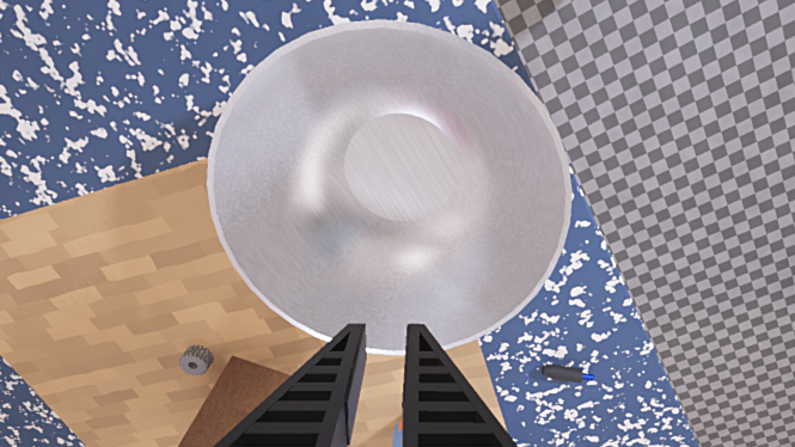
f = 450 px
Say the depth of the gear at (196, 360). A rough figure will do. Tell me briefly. 363 millimeters.
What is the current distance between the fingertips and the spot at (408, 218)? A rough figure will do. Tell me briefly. About 177 millimeters.
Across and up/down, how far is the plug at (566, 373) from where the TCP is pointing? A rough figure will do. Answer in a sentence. Move the gripper 123 millimeters to the right and 150 millimeters down.
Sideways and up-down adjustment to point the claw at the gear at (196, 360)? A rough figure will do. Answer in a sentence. It needs 171 millimeters to the left and 143 millimeters down.
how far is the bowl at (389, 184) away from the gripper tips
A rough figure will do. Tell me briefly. Close to 174 millimeters.
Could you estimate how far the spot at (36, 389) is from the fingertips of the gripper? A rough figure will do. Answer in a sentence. The spot at (36, 389) is 444 millimeters away.
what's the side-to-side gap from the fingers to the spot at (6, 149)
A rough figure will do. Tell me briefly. 265 millimeters to the left, more or less.
